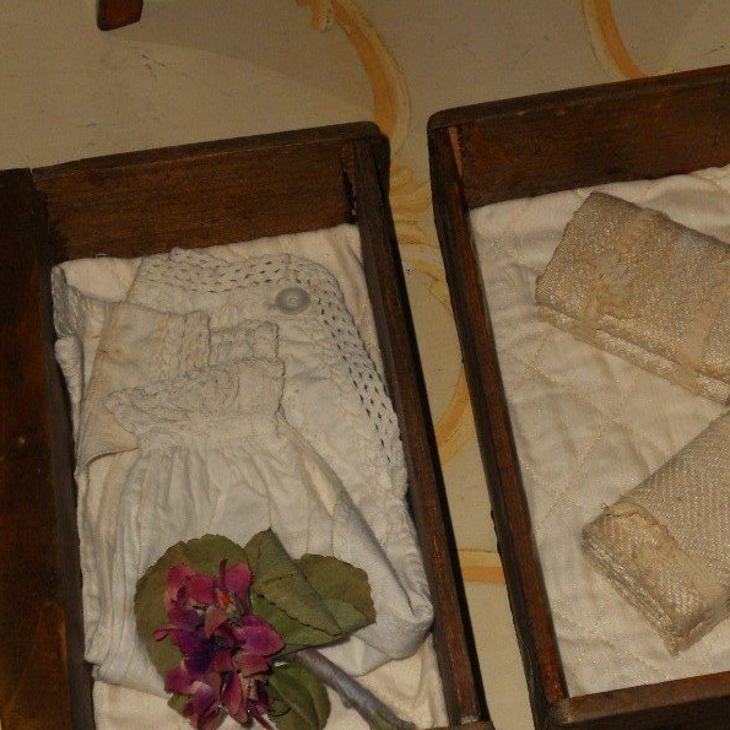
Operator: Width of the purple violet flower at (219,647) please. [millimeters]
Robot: About 44 mm.
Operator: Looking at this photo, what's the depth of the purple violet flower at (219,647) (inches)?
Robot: Somewhere near 29.3 in.
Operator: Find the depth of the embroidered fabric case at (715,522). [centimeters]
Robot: Depth: 81.3 cm.
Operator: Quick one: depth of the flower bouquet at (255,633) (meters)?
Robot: 0.744 m.
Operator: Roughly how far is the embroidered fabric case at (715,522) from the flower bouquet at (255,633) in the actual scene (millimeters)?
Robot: They're about 191 mm apart.
